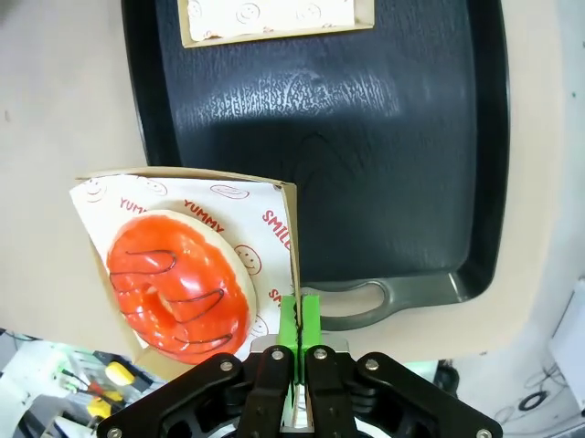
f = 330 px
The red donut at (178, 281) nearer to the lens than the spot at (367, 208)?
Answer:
Yep
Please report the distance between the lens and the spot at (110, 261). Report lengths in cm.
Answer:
15.6 centimetres
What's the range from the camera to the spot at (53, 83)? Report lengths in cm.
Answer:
25.6 centimetres
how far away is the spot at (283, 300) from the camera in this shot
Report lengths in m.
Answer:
0.139 metres
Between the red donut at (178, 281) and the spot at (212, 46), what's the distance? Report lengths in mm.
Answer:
188 millimetres
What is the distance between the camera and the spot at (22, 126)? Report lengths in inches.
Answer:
11.0 inches
